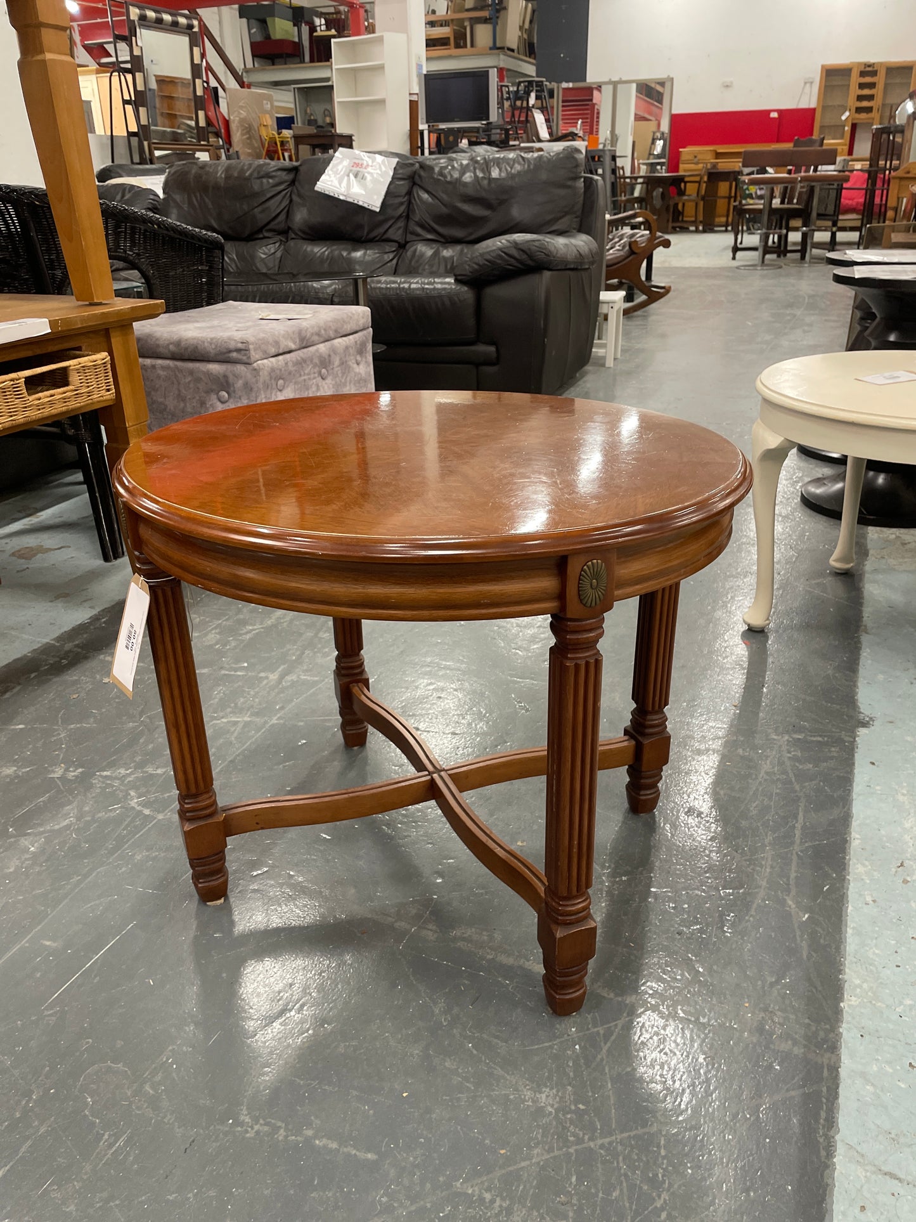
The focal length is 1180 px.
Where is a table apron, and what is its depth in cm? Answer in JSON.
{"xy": [420, 577], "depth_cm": 111.8}
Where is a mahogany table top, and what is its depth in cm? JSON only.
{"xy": [429, 474], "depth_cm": 126.9}
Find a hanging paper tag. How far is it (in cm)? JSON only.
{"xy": [131, 636], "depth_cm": 132.8}
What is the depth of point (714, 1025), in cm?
136.7
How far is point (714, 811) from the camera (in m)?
1.741
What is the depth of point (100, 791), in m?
1.805
